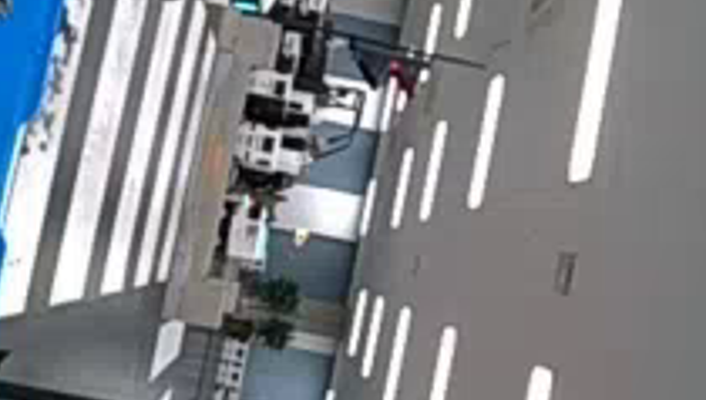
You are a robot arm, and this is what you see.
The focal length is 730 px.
How far back from the lens is the surface at (223, 65)? [centimetres] Return JSON.
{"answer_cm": 731}
In this image, which is closer: the surface at (179, 300) or the surface at (482, 361)? Return JSON.
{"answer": "surface at (482, 361)"}
Is the surface at (196, 82) at a shallower depth than the surface at (630, 196)? Return JSON.
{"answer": false}
depth from camera for the surface at (230, 28)
[centimetres] Return JSON.
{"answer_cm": 698}
camera to the surface at (11, 294) distance pls
[centimetres] Return JSON.
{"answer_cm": 274}
